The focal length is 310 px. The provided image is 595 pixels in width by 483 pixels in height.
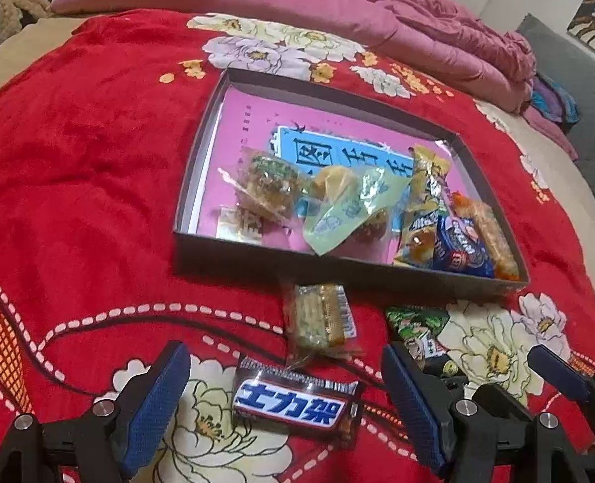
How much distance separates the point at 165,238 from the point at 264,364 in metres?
0.10

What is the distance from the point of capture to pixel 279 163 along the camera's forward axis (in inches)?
8.10

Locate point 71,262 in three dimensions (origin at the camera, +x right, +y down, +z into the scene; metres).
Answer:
(-0.135, 0.010, 0.148)

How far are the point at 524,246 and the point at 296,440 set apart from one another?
0.35 m

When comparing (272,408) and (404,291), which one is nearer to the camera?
(272,408)

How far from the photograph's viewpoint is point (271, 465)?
12.3 cm

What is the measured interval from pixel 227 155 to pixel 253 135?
4.0 centimetres

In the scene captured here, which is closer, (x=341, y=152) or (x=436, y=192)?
(x=436, y=192)

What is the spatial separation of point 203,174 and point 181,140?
47 mm

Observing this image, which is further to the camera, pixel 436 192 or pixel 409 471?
pixel 436 192

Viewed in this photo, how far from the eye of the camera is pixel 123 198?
0.632ft

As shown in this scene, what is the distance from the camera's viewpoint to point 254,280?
187 millimetres

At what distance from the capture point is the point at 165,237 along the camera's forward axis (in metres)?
0.18

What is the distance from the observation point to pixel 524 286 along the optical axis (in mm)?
231

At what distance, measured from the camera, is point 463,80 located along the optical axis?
67.9 centimetres

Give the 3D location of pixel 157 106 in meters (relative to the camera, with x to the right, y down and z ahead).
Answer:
(-0.133, -0.134, 0.257)

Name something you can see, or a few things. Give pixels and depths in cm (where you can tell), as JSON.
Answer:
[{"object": "red flowered blanket", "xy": [45, 162], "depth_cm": 18.8}, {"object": "dark chocolate bar", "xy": [297, 404], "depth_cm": 13.8}, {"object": "pale green packet", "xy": [347, 209], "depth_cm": 19.2}, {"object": "clear-wrapped cracker packet", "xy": [320, 319]}]

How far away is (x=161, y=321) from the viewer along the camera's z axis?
0.494 ft
